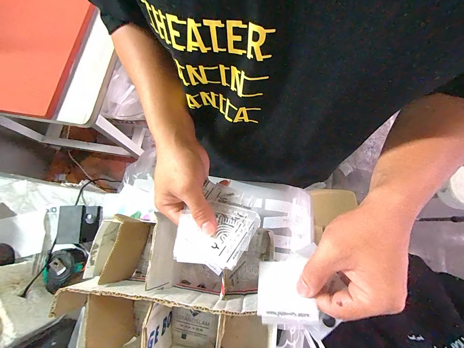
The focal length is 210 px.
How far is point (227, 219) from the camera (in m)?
0.228
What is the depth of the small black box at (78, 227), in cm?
47.0
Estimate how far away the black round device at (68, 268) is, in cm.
44.7
